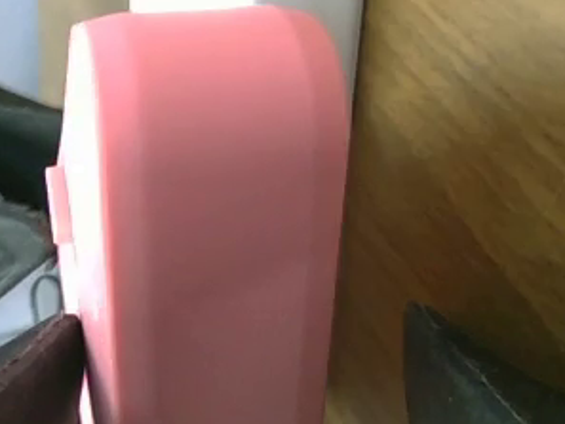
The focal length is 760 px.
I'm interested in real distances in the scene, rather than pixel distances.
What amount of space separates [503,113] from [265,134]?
0.051m

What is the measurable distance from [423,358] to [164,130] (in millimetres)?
68

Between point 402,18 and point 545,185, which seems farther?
point 402,18

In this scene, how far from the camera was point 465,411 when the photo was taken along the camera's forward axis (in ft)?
0.334

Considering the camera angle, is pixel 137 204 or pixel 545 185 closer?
pixel 137 204

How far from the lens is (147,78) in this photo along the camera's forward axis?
83mm

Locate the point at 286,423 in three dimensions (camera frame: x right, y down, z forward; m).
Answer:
(0.000, 0.029, 0.103)

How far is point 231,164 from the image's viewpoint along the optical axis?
0.279ft

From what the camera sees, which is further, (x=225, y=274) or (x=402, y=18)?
(x=402, y=18)

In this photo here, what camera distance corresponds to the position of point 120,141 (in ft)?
0.268

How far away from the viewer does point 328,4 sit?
14.5 centimetres

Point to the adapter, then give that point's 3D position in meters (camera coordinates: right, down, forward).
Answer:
[210,299], at (-0.009, 0.011, 0.091)

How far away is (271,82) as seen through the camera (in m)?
0.086

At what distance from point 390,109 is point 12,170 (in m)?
0.159

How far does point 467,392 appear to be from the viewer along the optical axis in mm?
101

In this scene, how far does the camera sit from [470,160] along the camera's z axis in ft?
0.420

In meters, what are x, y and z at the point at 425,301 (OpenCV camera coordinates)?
(0.028, 0.017, 0.146)

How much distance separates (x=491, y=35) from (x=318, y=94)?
0.044 m
